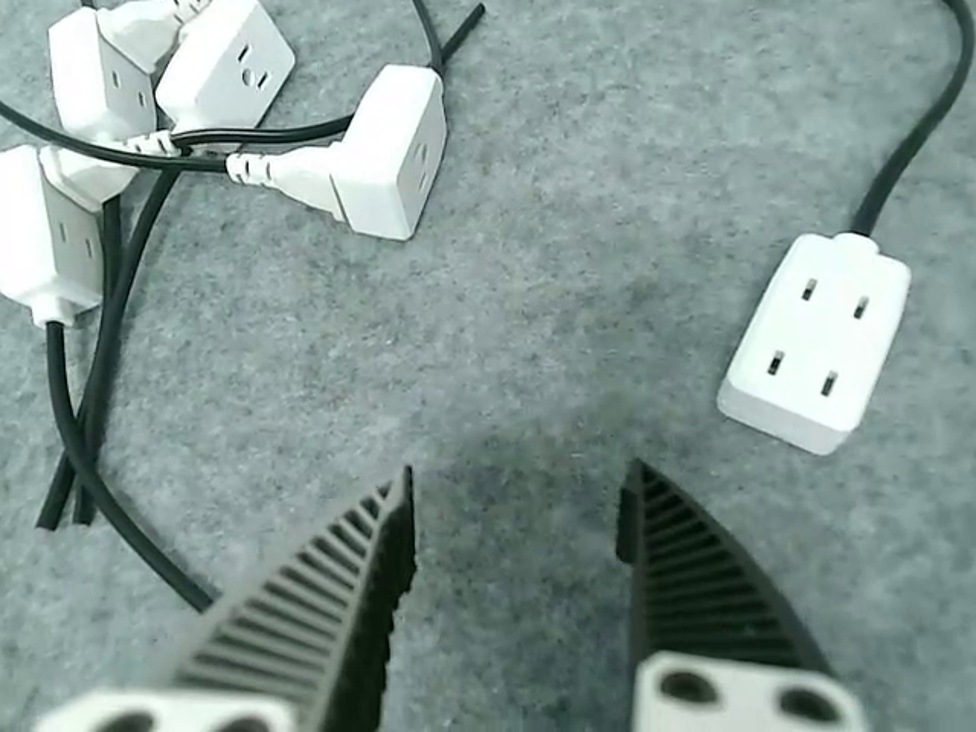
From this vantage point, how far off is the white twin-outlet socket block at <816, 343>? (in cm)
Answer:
In this image, the depth of the white twin-outlet socket block at <816, 343> is roughly 15.9 cm.
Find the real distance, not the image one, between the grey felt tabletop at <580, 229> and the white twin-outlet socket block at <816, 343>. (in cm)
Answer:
A string stretched from the grey felt tabletop at <580, 229> to the white twin-outlet socket block at <816, 343> would measure 7.8 cm.
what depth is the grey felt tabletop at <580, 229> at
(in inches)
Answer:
Relative to the camera, the grey felt tabletop at <580, 229> sits at a depth of 8.2 in.
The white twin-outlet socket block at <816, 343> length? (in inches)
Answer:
Tip to tip, the white twin-outlet socket block at <816, 343> measures about 2.2 in.
